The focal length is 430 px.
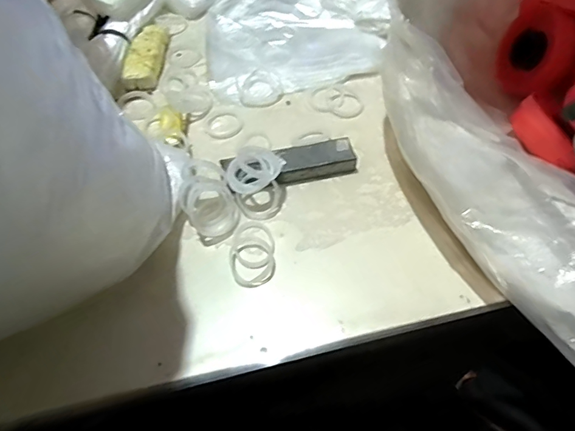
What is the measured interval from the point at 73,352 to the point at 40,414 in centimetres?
8.3

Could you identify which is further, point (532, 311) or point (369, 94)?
point (369, 94)

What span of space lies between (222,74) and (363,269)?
16.83 inches

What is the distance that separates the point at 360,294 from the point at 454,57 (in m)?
0.348

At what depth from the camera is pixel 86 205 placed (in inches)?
16.14

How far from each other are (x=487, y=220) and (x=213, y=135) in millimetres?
417

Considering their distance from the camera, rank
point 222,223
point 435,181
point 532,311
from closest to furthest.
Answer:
point 532,311
point 435,181
point 222,223

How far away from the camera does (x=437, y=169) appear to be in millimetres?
527

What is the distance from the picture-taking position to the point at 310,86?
0.725 meters

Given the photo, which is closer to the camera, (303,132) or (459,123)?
(459,123)

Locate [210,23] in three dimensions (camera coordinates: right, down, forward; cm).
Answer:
(-15.0, -37.3, 83.5)

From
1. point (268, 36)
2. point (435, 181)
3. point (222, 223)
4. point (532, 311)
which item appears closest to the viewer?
point (532, 311)

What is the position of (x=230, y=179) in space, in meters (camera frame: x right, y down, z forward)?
(-0.077, -0.048, 0.581)

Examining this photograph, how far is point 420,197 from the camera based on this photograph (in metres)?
0.589

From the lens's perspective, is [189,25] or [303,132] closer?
[303,132]

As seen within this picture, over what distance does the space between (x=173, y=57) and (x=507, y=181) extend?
612 millimetres

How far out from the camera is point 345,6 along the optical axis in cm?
81.0

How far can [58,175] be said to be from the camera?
0.363 meters

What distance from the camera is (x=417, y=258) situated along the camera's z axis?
1.790 ft

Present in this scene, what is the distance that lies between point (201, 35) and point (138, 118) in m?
0.232

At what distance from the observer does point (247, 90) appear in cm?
71.5

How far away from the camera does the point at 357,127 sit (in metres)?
0.674

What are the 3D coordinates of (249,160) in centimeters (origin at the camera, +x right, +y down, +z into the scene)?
(-5.1, -7.4, 58.0)
